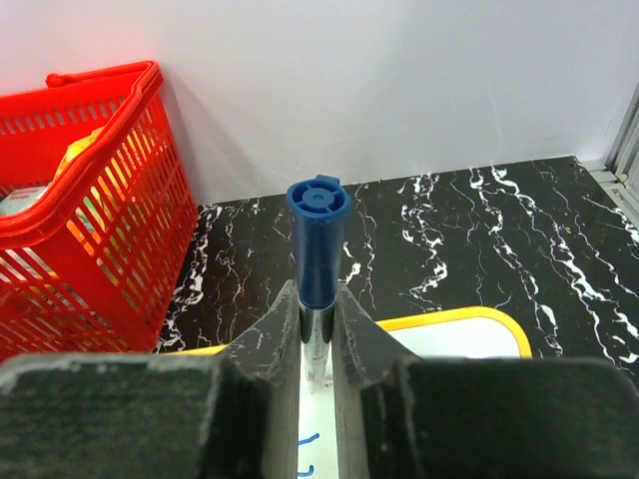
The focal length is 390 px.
quick q: point (426, 32) under 20 centimeters from the cam?
a. Yes
b. No
b. No
Please report the distance between the lens and point (456, 347).
a. 28.9 centimeters
b. 20.4 centimeters
c. 41.0 centimeters
b. 20.4 centimeters
If I drew a straight line from point (602, 103) to point (426, 32), how long would it be?
a. 8.2 centimeters
b. 15.3 centimeters
c. 52.9 centimeters
d. 28.4 centimeters
d. 28.4 centimeters
I need the actual distance from point (456, 347) to point (542, 115), not the on-screen one.
a. 24.1 centimeters
b. 49.9 centimeters
c. 11.6 centimeters
b. 49.9 centimeters
what is distance of point (602, 103) to the camera
a. 29.8 centimeters
b. 55.1 centimeters
b. 55.1 centimeters
What distance is point (6, 314) from the camera at?
a. 38.5 centimeters
b. 77.9 centimeters
a. 38.5 centimeters
